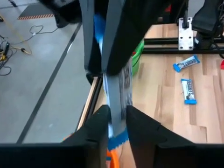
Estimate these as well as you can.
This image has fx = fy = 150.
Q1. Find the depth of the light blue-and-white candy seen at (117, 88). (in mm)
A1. 96mm.

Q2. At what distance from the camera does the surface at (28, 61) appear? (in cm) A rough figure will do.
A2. Around 218cm.

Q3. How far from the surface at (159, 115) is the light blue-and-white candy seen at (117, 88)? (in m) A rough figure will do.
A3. approx 0.44m

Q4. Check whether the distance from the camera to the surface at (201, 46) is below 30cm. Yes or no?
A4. No.

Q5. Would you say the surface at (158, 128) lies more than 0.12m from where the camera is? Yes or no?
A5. No.

